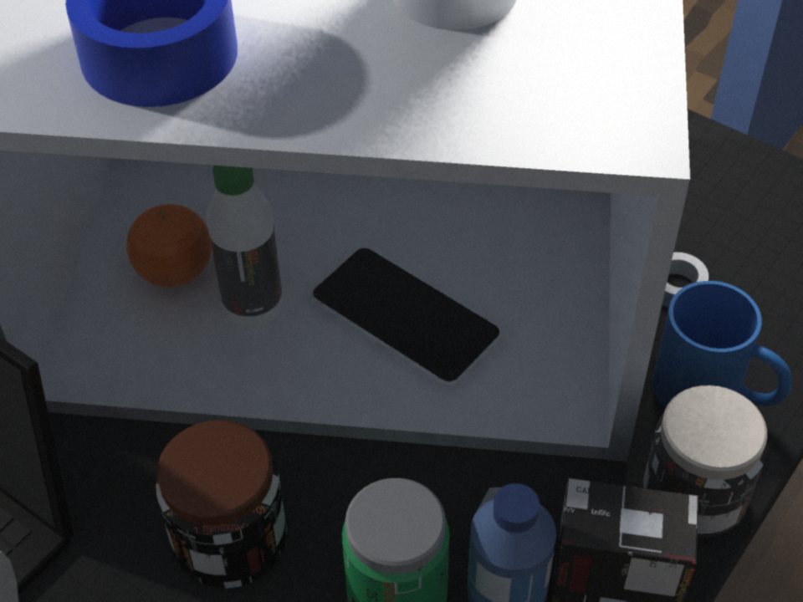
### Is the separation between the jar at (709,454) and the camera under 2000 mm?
Yes.

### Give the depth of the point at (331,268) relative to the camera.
1145 mm.

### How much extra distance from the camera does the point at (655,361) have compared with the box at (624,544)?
208 mm.

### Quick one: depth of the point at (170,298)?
1126 mm.

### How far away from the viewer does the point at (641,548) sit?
888 mm.

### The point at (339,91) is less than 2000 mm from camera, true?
Yes.

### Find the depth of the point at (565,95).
846 mm.

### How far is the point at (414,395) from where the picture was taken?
1059 mm.

